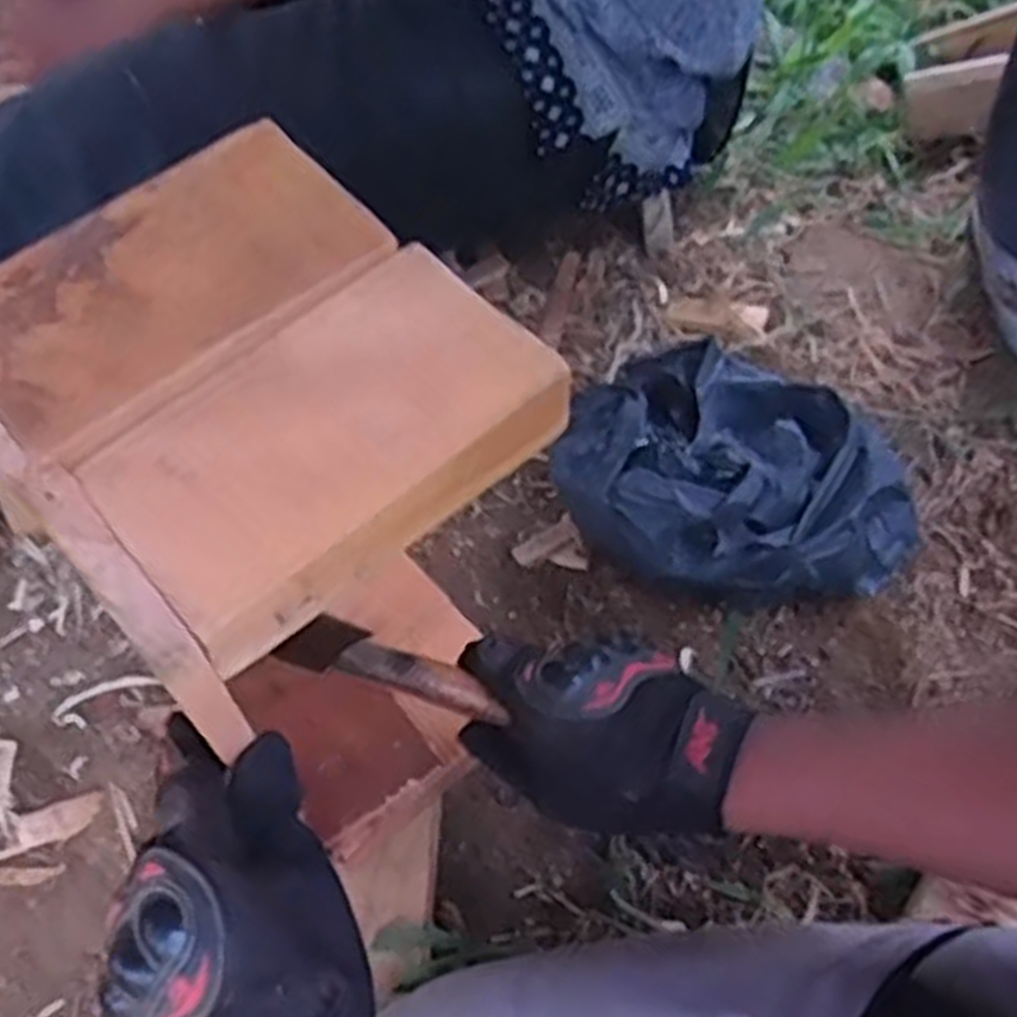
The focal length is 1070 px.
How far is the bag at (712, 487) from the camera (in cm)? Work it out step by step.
Edge pixels: (550, 471), (906, 471)
True size ≈ 27.3 cm
Size in the image = 906 - 550 = 356 px
Depth = focal length × true size / size in the image = 1070 × 27.3 / 356 = 82.1 cm
